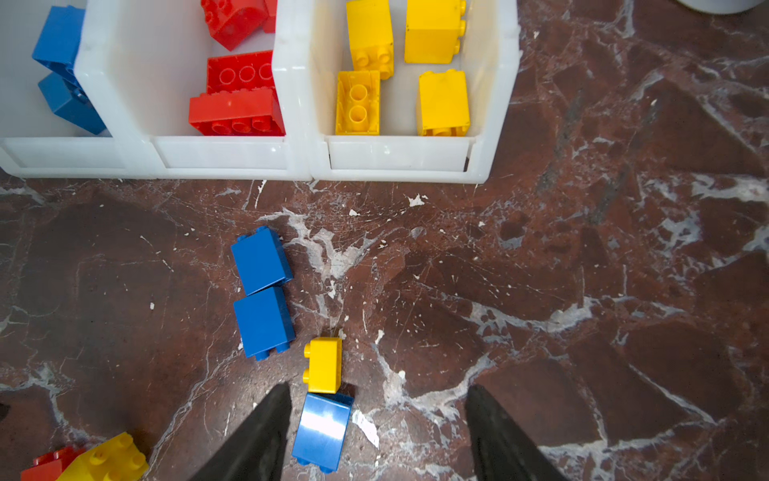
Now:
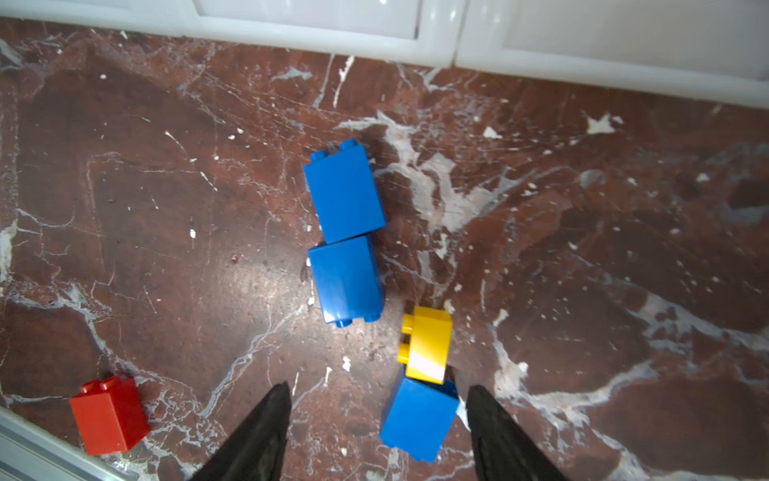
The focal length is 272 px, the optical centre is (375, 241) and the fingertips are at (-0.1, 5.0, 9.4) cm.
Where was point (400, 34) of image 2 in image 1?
[282, 168]
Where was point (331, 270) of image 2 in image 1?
[249, 315]
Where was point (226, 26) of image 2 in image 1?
[183, 172]
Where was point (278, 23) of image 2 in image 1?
[214, 168]
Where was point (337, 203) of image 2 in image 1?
[252, 267]
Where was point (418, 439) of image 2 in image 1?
[321, 449]
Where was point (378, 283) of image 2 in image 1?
[288, 322]
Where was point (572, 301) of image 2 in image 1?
[424, 316]
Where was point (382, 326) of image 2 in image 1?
[294, 358]
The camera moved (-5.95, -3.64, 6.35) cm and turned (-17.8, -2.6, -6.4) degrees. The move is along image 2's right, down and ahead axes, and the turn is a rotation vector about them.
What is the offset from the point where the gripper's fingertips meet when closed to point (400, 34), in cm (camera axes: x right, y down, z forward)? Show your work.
In image 1: (282, 168)
Lens distortion: small
Corrected for the turn = (282, 168) rotated by (17.8, 2.6, 6.4) degrees = (298, 56)
Disparity in x = 298 - 400 = -102 px
Pixels from centre = 298 - 375 = -77 px
Depth = (focal length × move right - pixels from centre × move ahead) / disparity = (272 × (-5.95) - (-77) × 6.35) / (-102) = (-1618.4 - (-488.95)) / (-102) = -1129.45 / (-102) = 11.1 cm
Right of the camera ≈ 1.1 cm
Down from the camera ≈ -7.9 cm
Offset = (right, down, depth) - fingertips = (1.1, -7.9, 11.1) - (-0.1, 5.0, 9.4) = (1.2, -12.9, 1.7) cm
Would closing now pinch that exact spot? no
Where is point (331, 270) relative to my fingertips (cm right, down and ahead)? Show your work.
In image 1: (249, 315)
Lens distortion: small
Corrected for the turn = (249, 315) rotated by (17.8, 2.6, 6.4) degrees = (264, 215)
Disparity in x = 264 - 331 = -67 px
Pixels from centre = 264 - 375 = -111 px
Depth = (focal length × move right - pixels from centre × move ahead) / disparity = (272 × (-5.95) - (-111) × 6.35) / (-67) = (-1618.4 - (-704.85)) / (-67) = -913.55 / (-67) = 13.6 cm
Right of the camera = (x - centre x) × depth / focal length = (331 - 375) × 13.6 / 272 = -2.2 cm
Down from the camera = (y - centre y) × depth / focal length = (270 - 241) × 13.6 / 272 = 1.4 cm
Offset = (right, down, depth) - fingertips = (-2.2, 1.4, 13.6) - (-0.1, 5.0, 9.4) = (-2.1, -3.6, 4.2) cm
Would closing now pinch that exact spot? no
